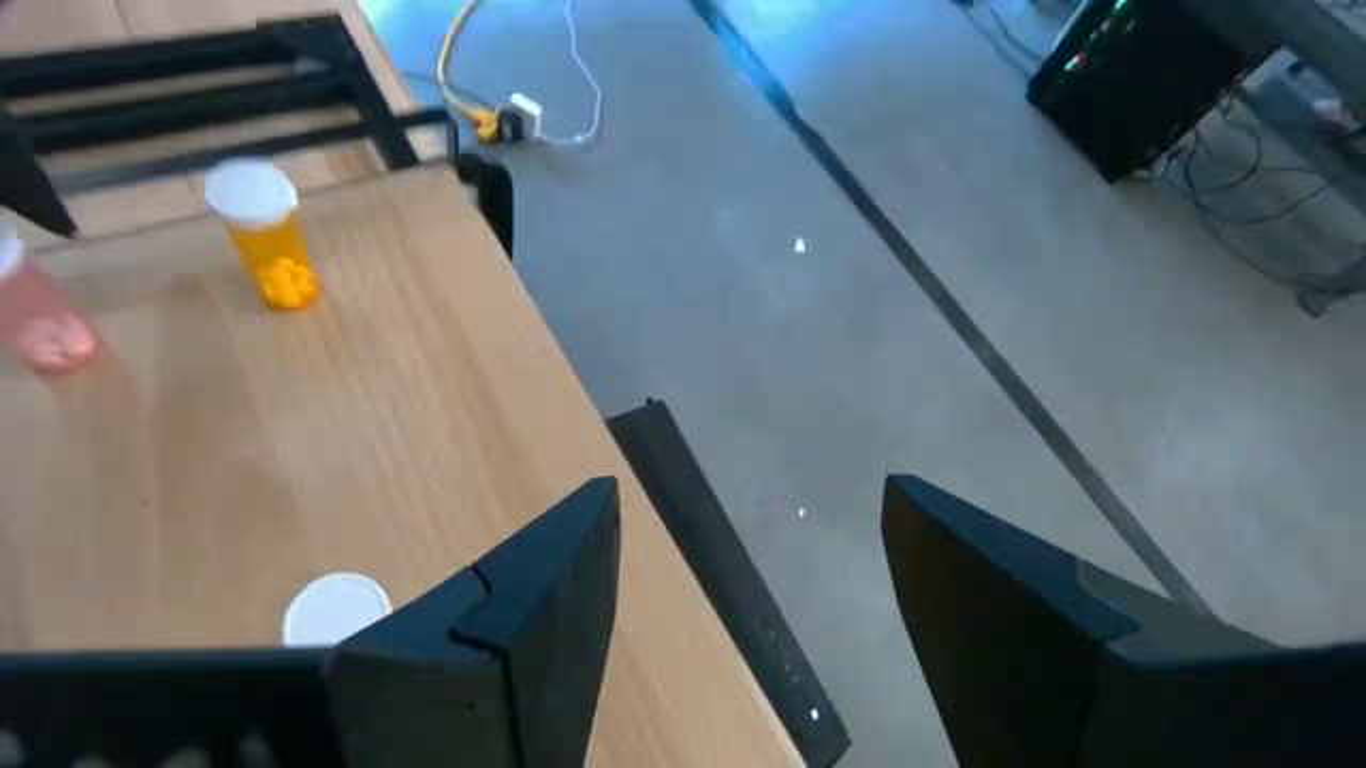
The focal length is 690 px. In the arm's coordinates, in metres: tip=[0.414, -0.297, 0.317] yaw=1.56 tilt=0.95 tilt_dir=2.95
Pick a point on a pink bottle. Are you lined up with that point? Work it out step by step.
Pink bottle: pixel (50, 333)
Spot straight below the gripper: (609, 680)
Gap right in the image ≈ -0.209 m
Gap up in the image ≈ 0.100 m
Image right, in the arm's axes = (cos(yaw), sin(yaw)) = (cos(1.56), sin(1.56)) = (0.011, 1.000)
Image up, in the arm's axes = (-sin(yaw), cos(yaw)) = (-1.000, 0.011)
Move = gap right × image right + gap up × image up = -0.209 × (0.011, 1.000) + 0.100 × (-1.000, 0.011) = (-0.102, -0.208) m
New position = tip + move = (0.414, -0.297) + (-0.102, -0.208) = (0.312, -0.505) m
Length of the move = √((-0.102)² + (-0.208)²) = 0.232 m
Lined up (within 0.02 m)? 0.232 ≥ 0.02, so no
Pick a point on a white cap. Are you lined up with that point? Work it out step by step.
White cap: pixel (248, 190)
Spot straight below the gripper: (609, 680)
Gap right in the image ≈ -0.147 m
Gap up in the image ≈ 0.139 m
Image right, in the arm's axes = (cos(yaw), sin(yaw)) = (cos(1.56), sin(1.56)) = (0.011, 1.000)
Image up, in the arm's axes = (-sin(yaw), cos(yaw)) = (-1.000, 0.011)
Move = gap right × image right + gap up × image up = -0.147 × (0.011, 1.000) + 0.139 × (-1.000, 0.011) = (-0.141, -0.145) m
New position = tip + move = (0.414, -0.297) + (-0.141, -0.145) = (0.273, -0.442) m
Length of the move = √((-0.141)² + (-0.145)²) = 0.202 m
Lined up (within 0.02 m)? 0.202 ≥ 0.02, so no
